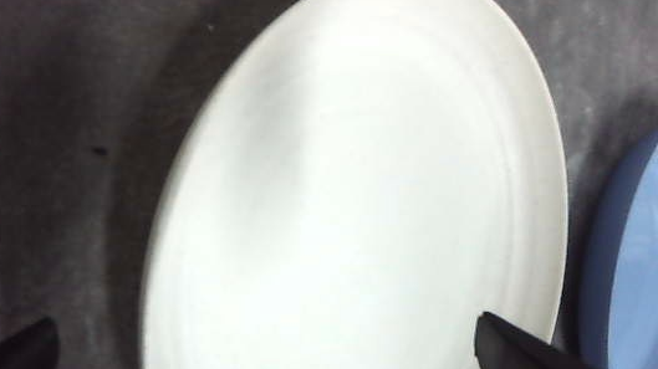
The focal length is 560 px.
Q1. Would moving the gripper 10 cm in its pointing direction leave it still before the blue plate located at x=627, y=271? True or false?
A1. True.

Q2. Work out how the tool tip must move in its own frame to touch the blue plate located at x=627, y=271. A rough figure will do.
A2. Move 22 cm right, 9 cm down and 20 cm forward.

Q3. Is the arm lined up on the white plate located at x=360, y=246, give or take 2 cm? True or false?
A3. False.

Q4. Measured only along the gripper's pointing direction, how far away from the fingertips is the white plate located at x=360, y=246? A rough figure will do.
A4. Still 8 cm.

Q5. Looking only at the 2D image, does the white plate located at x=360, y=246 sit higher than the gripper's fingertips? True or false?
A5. True.

